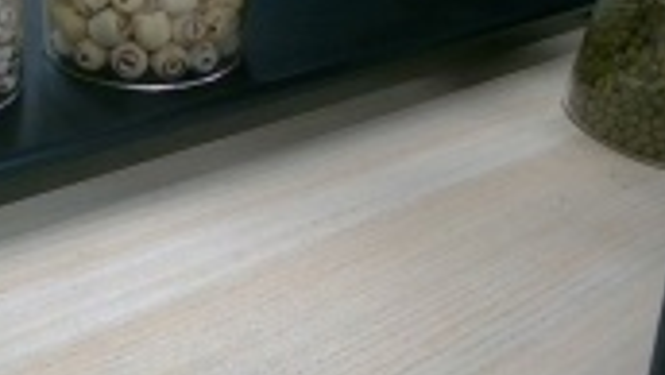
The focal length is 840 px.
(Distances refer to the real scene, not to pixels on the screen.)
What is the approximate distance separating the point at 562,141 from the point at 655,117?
0.027 m

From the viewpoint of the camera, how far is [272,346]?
183 millimetres

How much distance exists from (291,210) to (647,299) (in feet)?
0.296

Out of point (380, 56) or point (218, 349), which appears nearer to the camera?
point (218, 349)

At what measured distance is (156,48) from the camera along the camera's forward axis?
0.814ft

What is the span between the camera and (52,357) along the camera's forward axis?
0.548ft

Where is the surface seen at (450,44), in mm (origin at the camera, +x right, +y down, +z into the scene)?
(39, -50, 303)

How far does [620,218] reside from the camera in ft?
0.827

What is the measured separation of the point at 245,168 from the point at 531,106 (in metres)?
0.114

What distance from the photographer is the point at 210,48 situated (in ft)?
0.847

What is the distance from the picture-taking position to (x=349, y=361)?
0.604 feet

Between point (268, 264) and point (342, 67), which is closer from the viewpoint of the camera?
point (268, 264)

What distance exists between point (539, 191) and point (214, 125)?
0.096m

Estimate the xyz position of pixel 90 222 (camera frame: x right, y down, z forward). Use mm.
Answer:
(-61, 9, 206)

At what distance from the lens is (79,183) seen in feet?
0.718

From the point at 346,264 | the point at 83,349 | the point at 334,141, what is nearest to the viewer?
the point at 83,349

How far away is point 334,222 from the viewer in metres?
0.226

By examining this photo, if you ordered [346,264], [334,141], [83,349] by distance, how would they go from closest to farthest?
[83,349] → [346,264] → [334,141]

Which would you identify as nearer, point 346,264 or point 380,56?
point 346,264

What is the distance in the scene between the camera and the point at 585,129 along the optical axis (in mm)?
293

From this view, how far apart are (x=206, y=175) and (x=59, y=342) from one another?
76 millimetres

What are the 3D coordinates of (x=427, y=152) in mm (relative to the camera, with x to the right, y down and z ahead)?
(28, -11, 265)

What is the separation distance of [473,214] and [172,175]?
0.084 m
